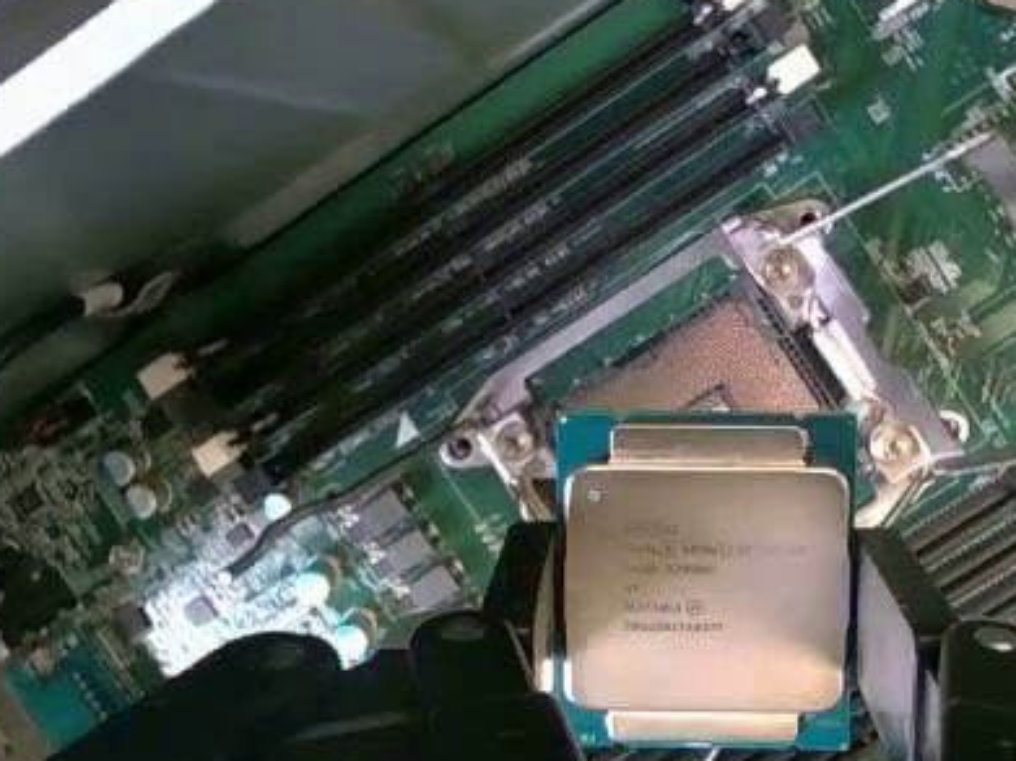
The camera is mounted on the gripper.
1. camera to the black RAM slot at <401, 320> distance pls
234 mm
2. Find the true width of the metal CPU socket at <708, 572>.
39 mm
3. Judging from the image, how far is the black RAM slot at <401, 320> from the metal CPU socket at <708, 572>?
116 mm
